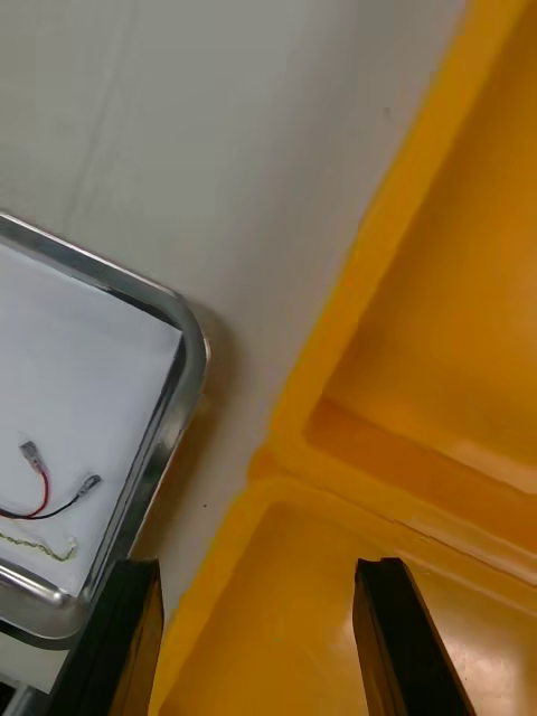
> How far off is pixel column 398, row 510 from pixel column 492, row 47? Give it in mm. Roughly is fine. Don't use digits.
one hundred eighty-five millimetres
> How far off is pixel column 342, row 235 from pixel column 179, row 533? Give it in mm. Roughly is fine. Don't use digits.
two hundred fifteen millimetres
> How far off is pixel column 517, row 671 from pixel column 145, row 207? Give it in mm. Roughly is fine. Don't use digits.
three hundred seventy-five millimetres
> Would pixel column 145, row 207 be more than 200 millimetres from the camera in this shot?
yes
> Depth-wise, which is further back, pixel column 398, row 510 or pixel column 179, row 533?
pixel column 179, row 533
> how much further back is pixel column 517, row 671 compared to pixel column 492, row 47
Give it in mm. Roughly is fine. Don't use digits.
one hundred thirty-four millimetres
